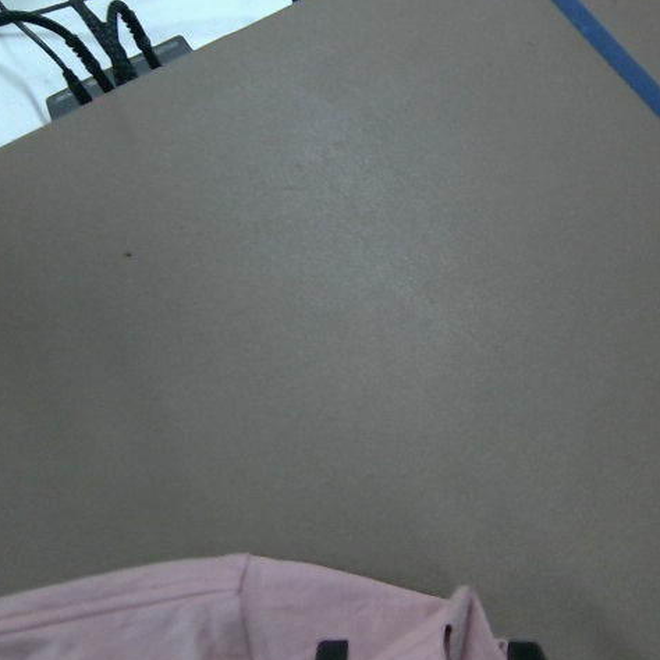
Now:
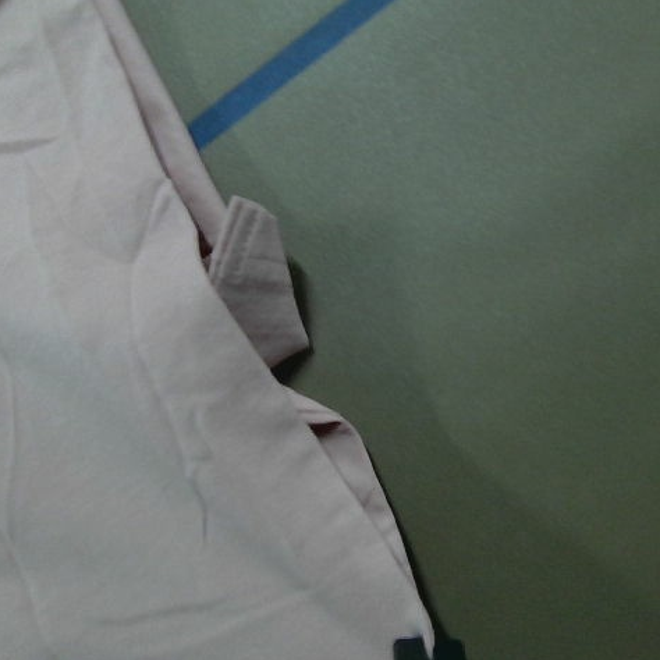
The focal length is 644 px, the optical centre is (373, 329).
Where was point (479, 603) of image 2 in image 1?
out of view
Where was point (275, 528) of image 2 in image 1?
out of view
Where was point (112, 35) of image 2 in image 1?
out of view
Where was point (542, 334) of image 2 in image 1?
out of view
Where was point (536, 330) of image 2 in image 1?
out of view
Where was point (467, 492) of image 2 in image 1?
out of view
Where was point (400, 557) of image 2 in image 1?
out of view
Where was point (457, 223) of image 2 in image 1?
out of view
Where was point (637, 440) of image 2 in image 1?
out of view
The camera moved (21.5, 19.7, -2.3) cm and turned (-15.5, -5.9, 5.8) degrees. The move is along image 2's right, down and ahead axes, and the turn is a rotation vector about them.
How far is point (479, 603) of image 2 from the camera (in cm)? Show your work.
Same point in image 1: out of view, so can't triangulate
Depth: about 17.6 cm
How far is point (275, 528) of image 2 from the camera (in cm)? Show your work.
Same point in image 1: out of view, so can't triangulate
Depth: about 17.8 cm
